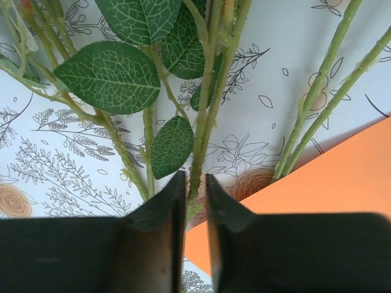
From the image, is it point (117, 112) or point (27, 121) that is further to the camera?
point (27, 121)

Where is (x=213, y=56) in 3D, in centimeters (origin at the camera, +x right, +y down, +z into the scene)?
(1.0, -4.2, 11.2)

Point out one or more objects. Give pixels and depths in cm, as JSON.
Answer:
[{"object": "flowers", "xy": [113, 76], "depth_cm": 10.5}]

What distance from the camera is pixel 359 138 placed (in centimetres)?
12.8

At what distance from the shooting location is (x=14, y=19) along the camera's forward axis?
0.13m

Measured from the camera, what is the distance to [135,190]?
0.18 meters

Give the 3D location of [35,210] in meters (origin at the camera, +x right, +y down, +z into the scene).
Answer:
(-0.139, 0.056, 0.210)

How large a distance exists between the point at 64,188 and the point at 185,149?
0.13 m

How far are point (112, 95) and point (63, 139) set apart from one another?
0.281 ft

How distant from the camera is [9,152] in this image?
186 millimetres

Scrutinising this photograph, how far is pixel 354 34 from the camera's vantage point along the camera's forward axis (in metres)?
0.11

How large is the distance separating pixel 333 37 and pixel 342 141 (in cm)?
5.5

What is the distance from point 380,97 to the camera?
118 millimetres

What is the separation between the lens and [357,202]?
0.14 m

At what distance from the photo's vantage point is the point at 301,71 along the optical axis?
12.0 cm

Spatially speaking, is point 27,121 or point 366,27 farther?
point 27,121

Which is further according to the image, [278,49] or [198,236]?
[198,236]

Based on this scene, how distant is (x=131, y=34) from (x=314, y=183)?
12.9 centimetres
